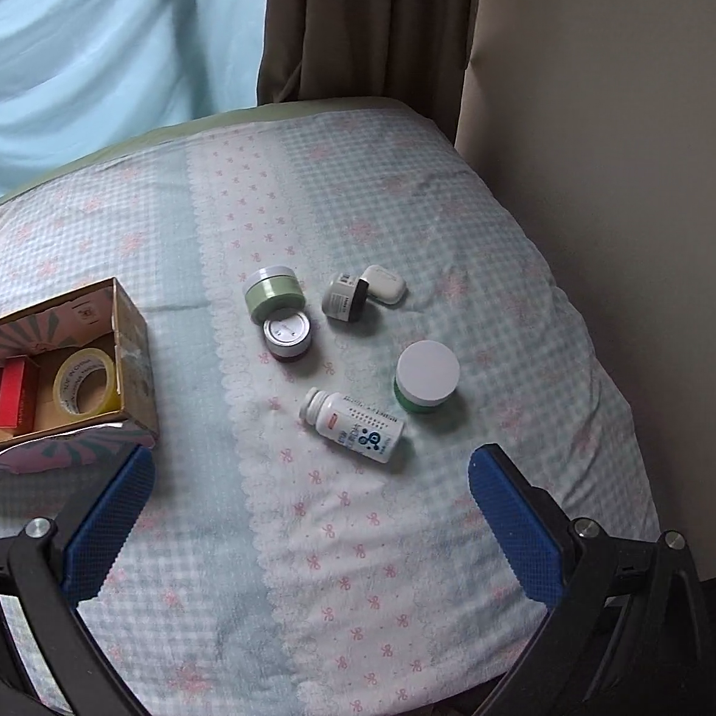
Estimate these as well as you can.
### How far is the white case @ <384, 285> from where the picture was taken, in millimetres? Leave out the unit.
459

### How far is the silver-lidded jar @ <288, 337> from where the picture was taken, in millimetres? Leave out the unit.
411

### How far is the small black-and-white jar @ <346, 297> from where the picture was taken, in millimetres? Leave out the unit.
422

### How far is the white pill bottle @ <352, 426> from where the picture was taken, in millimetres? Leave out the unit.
360

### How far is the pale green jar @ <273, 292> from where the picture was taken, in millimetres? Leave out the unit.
408

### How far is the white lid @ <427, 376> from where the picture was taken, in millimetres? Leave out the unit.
370

